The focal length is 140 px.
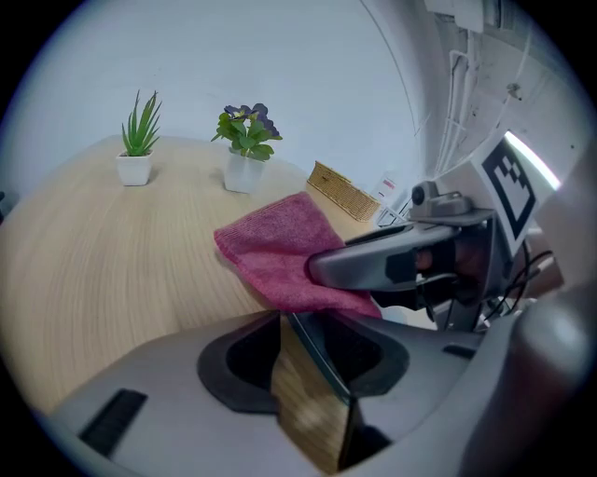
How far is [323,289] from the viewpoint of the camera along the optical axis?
3.92 inches

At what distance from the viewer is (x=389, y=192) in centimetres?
179.3

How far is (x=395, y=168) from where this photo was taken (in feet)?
6.334

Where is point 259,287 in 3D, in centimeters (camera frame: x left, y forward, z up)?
(3.4, 11.3, -4.0)

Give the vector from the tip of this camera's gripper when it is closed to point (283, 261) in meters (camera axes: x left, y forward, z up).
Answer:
(0.022, 0.007, 0.035)

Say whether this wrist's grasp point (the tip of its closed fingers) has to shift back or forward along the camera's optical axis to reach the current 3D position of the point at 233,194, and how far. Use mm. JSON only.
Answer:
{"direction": "forward", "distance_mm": 125}

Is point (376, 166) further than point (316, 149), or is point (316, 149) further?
point (376, 166)

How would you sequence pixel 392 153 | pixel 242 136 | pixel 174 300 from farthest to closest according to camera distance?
1. pixel 392 153
2. pixel 242 136
3. pixel 174 300

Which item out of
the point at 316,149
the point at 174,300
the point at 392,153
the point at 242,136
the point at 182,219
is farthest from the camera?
the point at 392,153

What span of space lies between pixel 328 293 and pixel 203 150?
57.3cm

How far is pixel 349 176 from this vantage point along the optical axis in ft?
4.880

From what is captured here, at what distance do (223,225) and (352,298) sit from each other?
0.540 ft

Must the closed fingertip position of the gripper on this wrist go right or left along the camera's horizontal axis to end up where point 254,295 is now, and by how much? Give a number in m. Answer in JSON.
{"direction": "left", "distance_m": 0.049}

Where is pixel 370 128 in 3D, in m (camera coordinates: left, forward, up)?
(-0.732, 1.121, 1.163)

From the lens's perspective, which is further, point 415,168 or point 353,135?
point 415,168

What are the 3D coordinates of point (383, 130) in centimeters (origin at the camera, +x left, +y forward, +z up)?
(-98.0, 123.6, 128.1)

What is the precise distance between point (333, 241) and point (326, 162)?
1280 millimetres

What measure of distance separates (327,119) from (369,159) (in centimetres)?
89.4

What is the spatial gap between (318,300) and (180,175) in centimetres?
31.1

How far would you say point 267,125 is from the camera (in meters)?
0.182

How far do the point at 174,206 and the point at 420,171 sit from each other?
4.814m

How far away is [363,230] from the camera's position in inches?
16.08

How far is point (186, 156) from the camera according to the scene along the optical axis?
0.283 meters

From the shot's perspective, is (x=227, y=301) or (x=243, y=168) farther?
(x=243, y=168)

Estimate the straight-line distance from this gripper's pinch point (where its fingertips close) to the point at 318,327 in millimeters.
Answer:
24

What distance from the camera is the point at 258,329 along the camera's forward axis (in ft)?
0.223

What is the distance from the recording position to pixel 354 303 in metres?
0.095
